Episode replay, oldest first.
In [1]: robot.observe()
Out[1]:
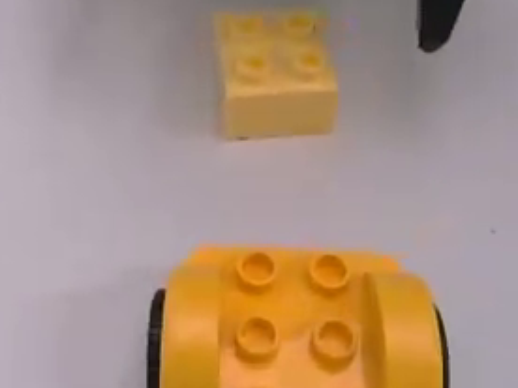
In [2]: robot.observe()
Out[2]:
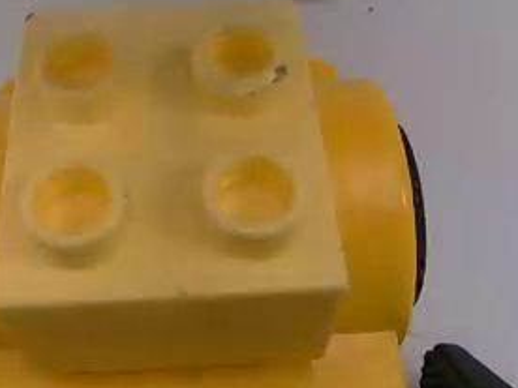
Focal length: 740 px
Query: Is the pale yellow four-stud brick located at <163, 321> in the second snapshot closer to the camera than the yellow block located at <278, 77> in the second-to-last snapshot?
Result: yes
